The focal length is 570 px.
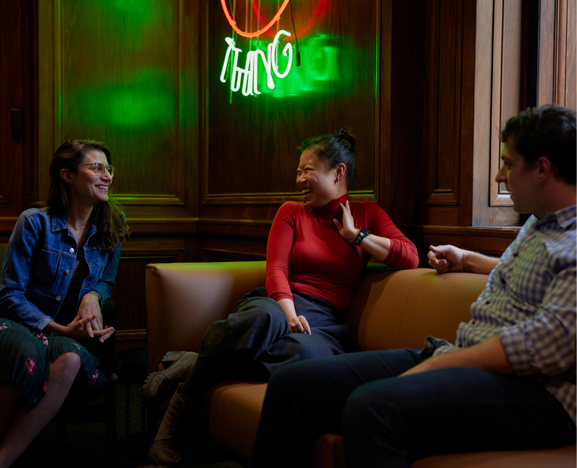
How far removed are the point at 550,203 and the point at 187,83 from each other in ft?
9.37

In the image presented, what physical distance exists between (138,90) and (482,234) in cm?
239

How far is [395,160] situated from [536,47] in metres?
0.70

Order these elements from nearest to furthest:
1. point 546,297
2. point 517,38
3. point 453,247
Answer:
point 546,297 < point 453,247 < point 517,38

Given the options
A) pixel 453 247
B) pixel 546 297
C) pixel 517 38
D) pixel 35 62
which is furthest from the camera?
pixel 35 62

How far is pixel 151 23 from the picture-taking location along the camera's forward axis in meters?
3.63

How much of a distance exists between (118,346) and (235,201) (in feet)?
3.78

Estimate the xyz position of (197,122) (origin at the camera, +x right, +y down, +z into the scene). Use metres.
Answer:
(-0.61, -0.74, 3.81)

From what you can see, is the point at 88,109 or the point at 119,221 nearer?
the point at 119,221

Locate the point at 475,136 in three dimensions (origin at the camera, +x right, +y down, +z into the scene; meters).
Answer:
(0.73, -0.38, 2.25)

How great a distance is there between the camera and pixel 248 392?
1771mm

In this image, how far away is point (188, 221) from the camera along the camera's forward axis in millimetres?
3756

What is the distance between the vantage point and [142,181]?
365 cm

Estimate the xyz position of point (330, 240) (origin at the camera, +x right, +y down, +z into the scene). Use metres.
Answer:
(0.16, 0.02, 2.24)

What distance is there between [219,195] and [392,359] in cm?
229

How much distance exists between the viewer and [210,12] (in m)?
3.67

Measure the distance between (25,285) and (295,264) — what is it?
1046 millimetres

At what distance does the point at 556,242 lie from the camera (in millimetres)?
1338

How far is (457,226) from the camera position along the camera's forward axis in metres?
2.30

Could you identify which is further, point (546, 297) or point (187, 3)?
point (187, 3)

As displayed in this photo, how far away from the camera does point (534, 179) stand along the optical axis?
1.37 meters

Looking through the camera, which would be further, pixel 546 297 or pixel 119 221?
pixel 119 221

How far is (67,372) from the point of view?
6.59 feet
